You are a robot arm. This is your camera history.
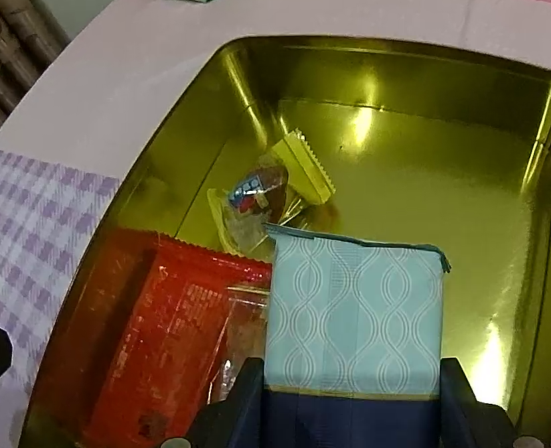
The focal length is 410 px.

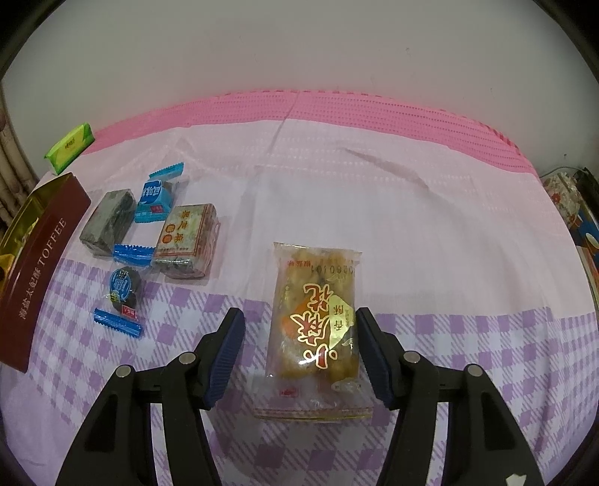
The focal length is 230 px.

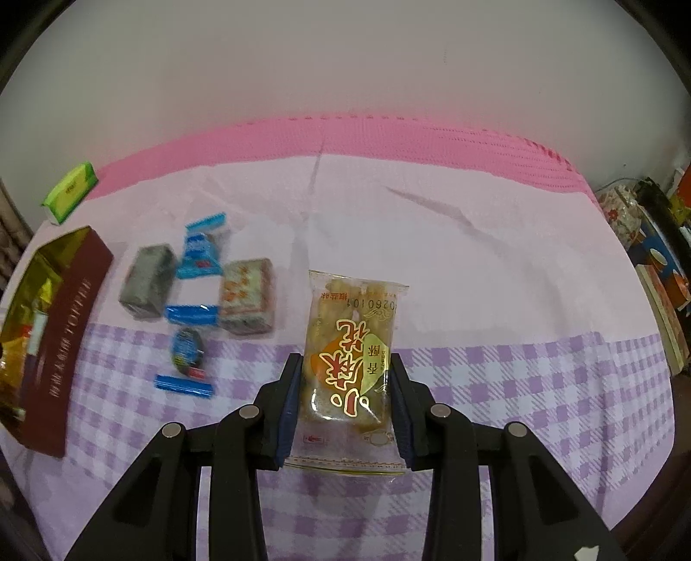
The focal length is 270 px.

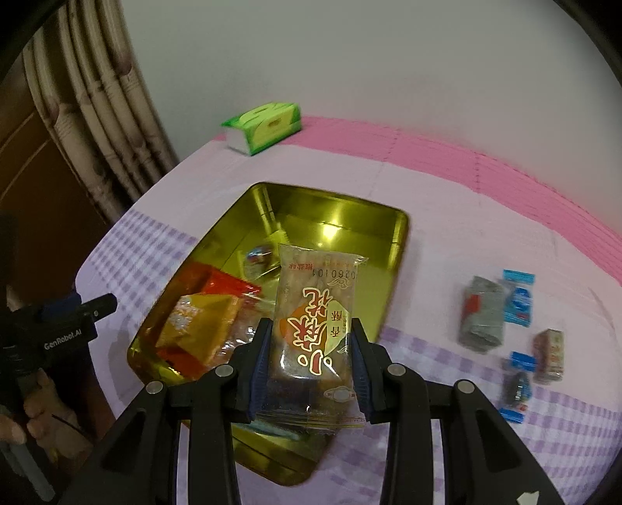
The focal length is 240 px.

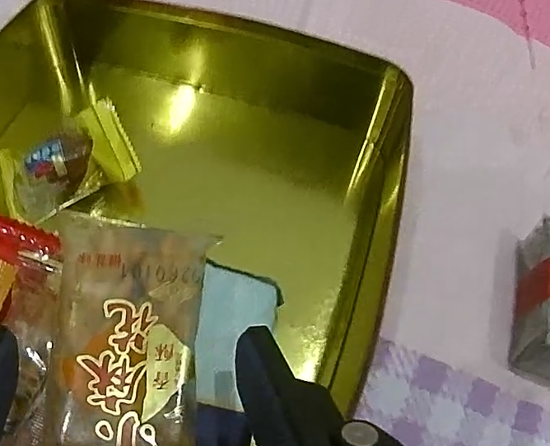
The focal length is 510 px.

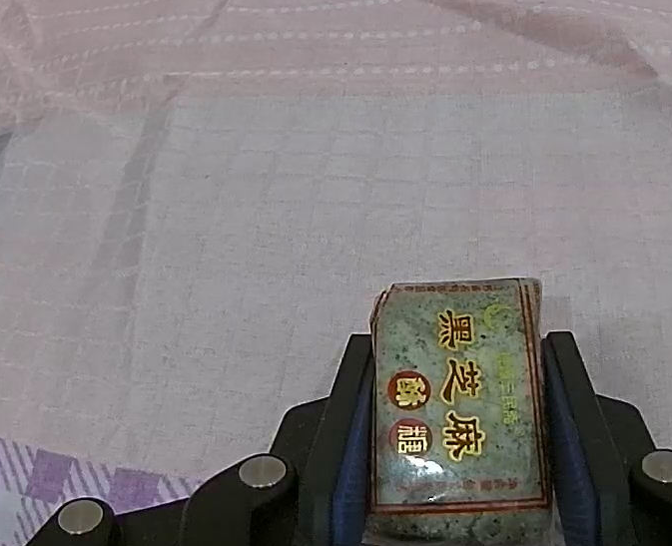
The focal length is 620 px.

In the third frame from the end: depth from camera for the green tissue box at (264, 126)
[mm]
374 mm
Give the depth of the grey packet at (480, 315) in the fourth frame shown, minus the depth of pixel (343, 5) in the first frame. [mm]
-121 mm
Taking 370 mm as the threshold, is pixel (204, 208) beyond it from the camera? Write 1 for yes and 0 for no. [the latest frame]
0
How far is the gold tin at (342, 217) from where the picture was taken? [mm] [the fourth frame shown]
246 mm
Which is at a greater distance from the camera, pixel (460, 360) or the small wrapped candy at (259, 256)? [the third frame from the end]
the small wrapped candy at (259, 256)
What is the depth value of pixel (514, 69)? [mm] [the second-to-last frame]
285 mm
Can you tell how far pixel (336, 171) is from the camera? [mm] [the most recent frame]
160 mm
